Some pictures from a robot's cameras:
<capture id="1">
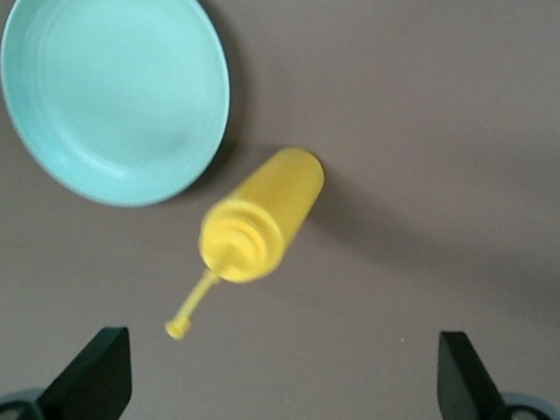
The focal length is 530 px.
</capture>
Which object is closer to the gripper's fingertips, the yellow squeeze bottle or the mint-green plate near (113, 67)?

the yellow squeeze bottle

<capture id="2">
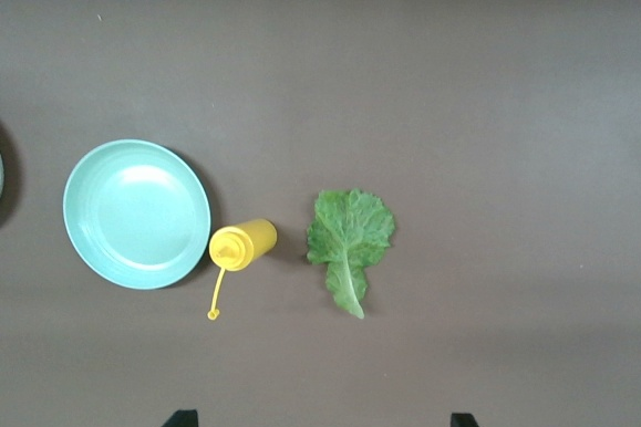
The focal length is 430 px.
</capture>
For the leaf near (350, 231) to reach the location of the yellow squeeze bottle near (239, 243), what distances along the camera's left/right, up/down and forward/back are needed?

left 11.3 cm; down 2.3 cm; back 12.4 cm

